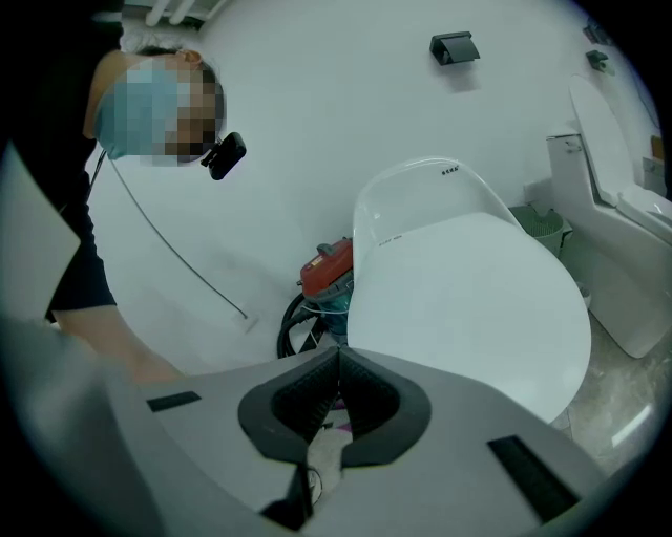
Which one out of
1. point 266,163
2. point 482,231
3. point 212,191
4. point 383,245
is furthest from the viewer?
point 266,163

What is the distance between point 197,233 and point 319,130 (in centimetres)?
71.7

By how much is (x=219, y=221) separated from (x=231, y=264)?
0.632 feet

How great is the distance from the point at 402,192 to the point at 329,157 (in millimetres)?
501

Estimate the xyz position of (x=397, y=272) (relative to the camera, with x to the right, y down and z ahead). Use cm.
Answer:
(11.7, 1.0, 29.9)

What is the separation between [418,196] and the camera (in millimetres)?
392

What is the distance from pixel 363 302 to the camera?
286 mm

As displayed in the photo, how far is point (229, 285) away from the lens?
537mm

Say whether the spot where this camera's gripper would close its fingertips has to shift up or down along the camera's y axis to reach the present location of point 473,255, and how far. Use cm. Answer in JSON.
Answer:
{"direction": "up", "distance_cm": 7.4}

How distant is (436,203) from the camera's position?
1.230 feet

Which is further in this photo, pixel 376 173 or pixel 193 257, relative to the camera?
pixel 376 173

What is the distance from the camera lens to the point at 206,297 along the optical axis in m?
0.45

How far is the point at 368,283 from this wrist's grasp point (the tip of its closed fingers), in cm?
22.8

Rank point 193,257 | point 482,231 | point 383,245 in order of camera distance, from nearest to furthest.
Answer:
point 482,231
point 383,245
point 193,257

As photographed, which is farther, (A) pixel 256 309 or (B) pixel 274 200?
(B) pixel 274 200

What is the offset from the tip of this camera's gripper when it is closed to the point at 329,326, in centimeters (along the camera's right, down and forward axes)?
(-3.2, 22.7, 61.1)

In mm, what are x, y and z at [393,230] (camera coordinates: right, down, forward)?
(158, -105, 427)

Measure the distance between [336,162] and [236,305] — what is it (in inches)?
31.05

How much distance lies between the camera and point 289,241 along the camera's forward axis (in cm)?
87.5

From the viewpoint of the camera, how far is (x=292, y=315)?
725mm

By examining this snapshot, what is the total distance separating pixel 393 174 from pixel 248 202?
2.206 ft

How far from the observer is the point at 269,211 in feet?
2.62

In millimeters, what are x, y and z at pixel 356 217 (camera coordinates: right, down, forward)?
(55, -145, 447)

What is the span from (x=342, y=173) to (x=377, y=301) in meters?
0.70

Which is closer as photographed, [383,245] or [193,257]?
[383,245]

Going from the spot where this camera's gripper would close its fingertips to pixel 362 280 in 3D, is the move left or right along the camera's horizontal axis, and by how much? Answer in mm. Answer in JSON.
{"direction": "right", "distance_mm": 63}

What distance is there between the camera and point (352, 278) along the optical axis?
58.2 cm
